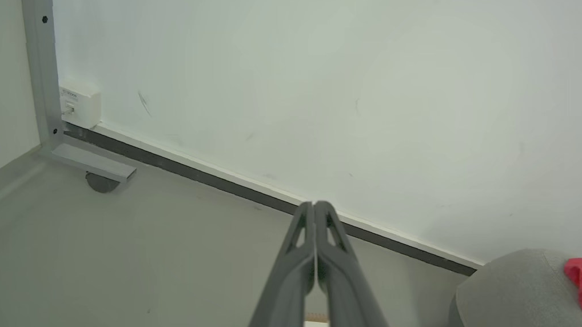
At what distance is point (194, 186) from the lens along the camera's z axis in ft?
2.582

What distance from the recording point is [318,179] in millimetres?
758

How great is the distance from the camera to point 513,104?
0.598 meters

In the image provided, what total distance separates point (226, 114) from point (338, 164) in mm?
308

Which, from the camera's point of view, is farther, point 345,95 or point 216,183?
point 216,183

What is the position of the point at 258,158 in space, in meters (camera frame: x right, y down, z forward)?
(-0.085, -0.013, 0.746)

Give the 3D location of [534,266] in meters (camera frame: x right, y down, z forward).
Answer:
(0.485, 0.203, 0.493)

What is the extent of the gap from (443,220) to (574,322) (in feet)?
1.330

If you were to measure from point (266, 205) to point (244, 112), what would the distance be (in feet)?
0.918

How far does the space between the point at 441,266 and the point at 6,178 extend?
3.802ft

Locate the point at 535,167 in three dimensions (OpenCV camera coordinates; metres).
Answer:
(0.626, 0.007, 0.660)

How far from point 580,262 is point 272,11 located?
752 millimetres

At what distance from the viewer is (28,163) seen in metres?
0.587

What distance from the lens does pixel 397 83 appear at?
610 millimetres

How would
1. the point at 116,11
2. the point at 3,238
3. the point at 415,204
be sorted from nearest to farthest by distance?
the point at 3,238 → the point at 116,11 → the point at 415,204

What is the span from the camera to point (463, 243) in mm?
816

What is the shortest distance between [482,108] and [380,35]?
291 millimetres

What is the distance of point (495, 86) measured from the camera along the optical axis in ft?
1.914

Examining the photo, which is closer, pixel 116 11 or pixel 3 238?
pixel 3 238

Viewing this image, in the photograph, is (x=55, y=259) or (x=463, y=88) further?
(x=463, y=88)

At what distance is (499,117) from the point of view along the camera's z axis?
0.615 m

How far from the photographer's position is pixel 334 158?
0.719 m

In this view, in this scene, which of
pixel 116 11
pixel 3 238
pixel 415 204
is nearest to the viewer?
pixel 3 238
